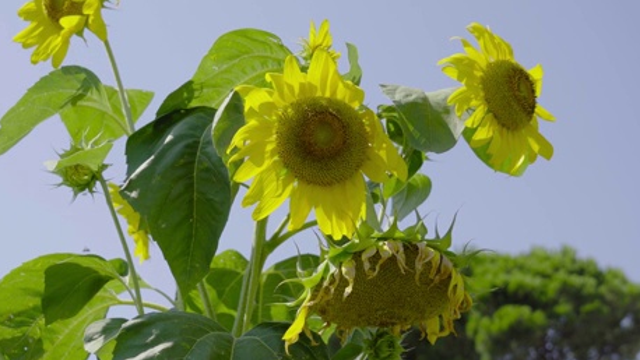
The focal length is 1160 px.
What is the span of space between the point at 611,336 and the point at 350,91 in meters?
15.8

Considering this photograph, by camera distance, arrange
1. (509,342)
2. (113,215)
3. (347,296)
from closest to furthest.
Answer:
(347,296) < (113,215) < (509,342)

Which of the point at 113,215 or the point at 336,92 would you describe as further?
the point at 113,215

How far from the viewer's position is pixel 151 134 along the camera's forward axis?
1.59 meters

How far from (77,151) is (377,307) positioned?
0.55 m

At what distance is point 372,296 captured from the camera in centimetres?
136

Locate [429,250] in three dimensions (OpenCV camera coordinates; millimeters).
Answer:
(129, 83, 1361)

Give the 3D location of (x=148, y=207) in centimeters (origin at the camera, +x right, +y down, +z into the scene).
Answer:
(-22, 4, 151)

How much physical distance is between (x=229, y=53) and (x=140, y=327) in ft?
1.33

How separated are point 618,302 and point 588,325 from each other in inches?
24.9

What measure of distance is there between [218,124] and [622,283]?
16212mm

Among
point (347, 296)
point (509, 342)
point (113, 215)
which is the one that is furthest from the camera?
point (509, 342)

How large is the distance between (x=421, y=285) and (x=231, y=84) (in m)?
0.44

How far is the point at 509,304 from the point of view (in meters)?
16.1

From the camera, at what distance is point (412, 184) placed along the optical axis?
67.2 inches

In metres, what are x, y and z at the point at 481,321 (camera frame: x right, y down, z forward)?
(2.19, 1.92, 15.76)

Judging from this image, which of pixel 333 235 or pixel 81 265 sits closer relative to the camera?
pixel 333 235

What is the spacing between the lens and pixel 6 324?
1776mm

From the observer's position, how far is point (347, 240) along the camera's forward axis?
1.53 metres

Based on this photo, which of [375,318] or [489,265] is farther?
[489,265]

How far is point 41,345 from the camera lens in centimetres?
179

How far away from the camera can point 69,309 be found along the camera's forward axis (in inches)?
65.9

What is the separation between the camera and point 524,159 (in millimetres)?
1639
